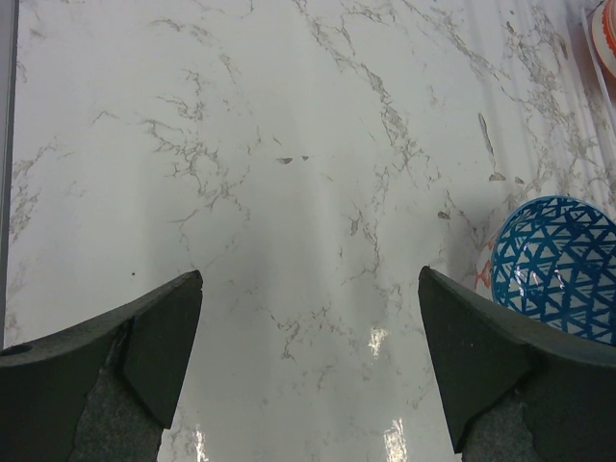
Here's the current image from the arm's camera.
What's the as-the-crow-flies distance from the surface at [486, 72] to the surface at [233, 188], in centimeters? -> ~24.3cm
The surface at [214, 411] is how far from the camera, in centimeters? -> Roughly 22.6cm from the viewpoint.
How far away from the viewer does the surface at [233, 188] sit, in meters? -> It's 0.258m away.
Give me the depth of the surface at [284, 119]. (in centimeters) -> 27.7cm or so.
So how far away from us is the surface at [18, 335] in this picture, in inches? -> It's 8.4in away.
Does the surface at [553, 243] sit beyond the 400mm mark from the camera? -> no
